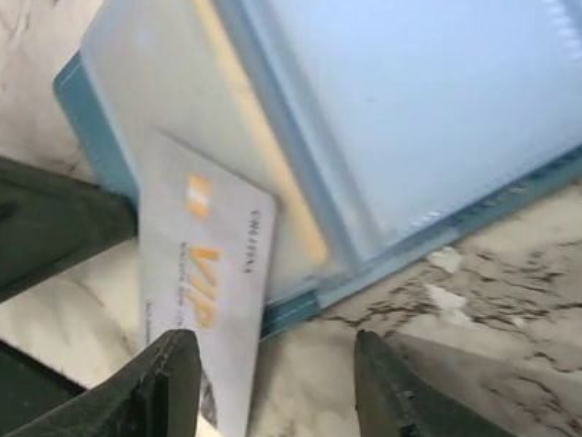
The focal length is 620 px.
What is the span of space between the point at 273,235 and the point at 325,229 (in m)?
0.015

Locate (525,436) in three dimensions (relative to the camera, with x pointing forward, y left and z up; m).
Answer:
(0.127, -0.049, -0.046)

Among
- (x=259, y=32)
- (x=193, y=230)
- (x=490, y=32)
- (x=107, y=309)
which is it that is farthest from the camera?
(x=107, y=309)

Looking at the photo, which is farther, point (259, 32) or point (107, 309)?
point (107, 309)

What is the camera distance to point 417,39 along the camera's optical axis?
12.0 cm

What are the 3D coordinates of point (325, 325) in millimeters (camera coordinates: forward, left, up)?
(159, -9, -28)

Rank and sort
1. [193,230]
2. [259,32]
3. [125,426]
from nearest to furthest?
[125,426] < [259,32] < [193,230]

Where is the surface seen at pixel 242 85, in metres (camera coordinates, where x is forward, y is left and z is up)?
(0.154, 0.012, 0.032)

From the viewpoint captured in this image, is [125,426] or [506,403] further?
[506,403]

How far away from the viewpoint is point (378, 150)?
13.0 centimetres

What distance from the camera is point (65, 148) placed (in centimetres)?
22.9

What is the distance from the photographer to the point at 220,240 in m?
0.169

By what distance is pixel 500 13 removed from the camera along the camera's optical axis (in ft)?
0.364

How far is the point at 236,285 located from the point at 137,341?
68 mm

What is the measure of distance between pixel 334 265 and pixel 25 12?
0.160 m

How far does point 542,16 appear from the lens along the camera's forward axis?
10.9cm

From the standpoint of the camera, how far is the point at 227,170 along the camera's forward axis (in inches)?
6.37

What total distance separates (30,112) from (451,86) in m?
0.180

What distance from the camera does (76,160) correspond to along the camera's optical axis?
22.5 centimetres

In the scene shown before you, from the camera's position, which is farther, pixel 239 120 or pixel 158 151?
pixel 158 151

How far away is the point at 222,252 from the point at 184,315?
30 mm

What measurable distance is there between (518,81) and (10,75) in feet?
0.670

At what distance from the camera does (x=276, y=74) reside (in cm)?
14.7
